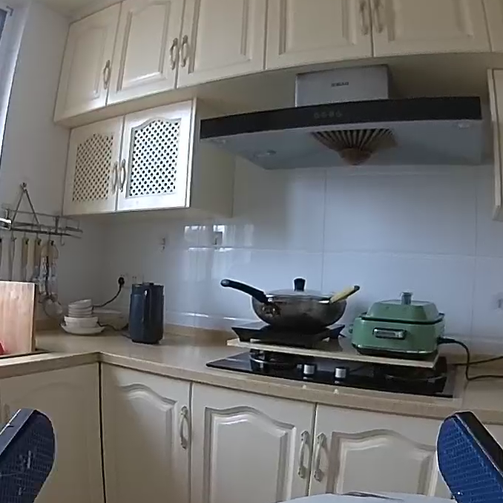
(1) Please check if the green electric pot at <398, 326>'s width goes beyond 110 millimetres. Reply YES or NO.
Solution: YES
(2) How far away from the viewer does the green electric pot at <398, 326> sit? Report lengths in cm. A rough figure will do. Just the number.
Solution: 114
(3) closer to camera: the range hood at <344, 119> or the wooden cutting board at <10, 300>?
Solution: range hood
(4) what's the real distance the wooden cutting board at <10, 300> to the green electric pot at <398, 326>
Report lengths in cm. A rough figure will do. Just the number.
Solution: 124
